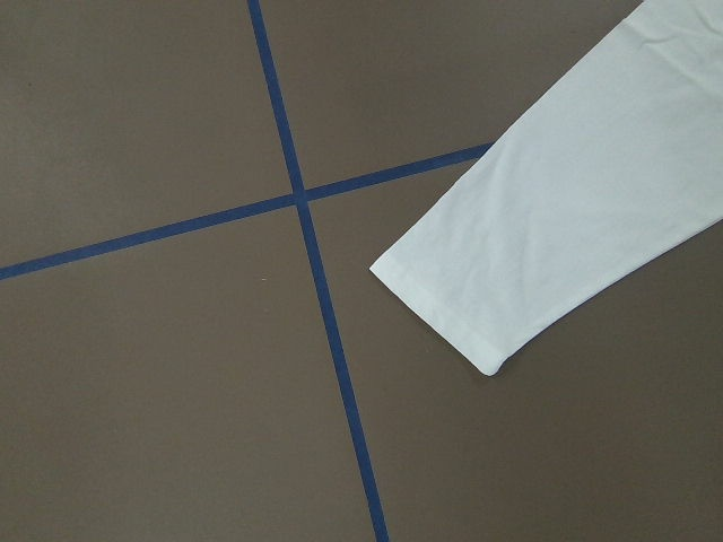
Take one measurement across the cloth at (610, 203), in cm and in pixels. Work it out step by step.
Actual size ≈ 15.9 cm
Edge pixels: (525, 112), (658, 254)
Apparent size = √((658 − 525)² + (254 − 112)²) = 195 px
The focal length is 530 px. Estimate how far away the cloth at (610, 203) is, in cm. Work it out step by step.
Depth = focal length × actual size / apparent size = 530 × 15.9 / 195 = 43.2 cm
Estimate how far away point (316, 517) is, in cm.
42.7
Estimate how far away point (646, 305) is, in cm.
42.3
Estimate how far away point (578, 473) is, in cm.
42.0
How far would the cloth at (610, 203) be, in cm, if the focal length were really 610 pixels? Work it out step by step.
Depth = focal length × actual size / apparent size = 610 × 15.9 / 195 = 49.7 cm
